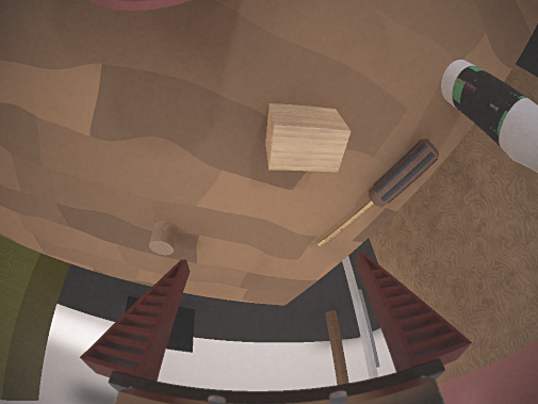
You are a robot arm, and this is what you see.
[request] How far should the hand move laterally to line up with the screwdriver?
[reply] 113 mm to the right.
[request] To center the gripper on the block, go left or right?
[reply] Right.
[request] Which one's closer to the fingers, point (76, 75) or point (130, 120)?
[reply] Point (130, 120).
